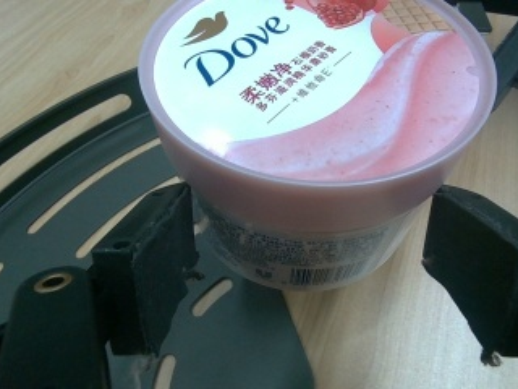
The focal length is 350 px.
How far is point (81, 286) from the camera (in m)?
0.06
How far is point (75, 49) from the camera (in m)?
0.32
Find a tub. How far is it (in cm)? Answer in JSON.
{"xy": [316, 98], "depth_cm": 7.7}
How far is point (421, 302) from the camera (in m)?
0.17
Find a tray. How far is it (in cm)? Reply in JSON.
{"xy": [57, 177], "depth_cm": 23.3}
